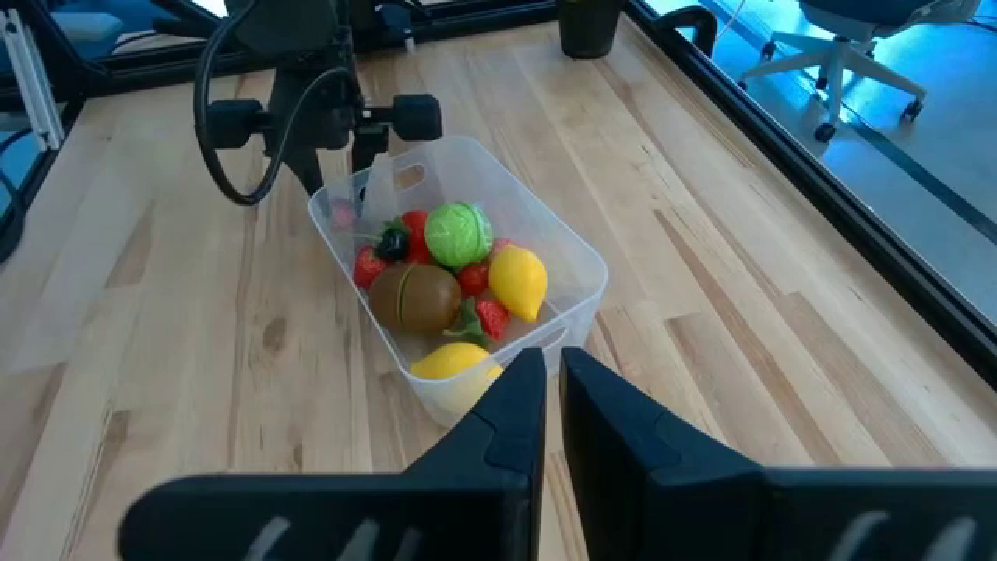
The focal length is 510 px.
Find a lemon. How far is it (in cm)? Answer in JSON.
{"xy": [519, 281], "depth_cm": 32.8}
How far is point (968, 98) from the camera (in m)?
2.006
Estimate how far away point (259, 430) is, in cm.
34.3
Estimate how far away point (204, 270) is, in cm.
44.0
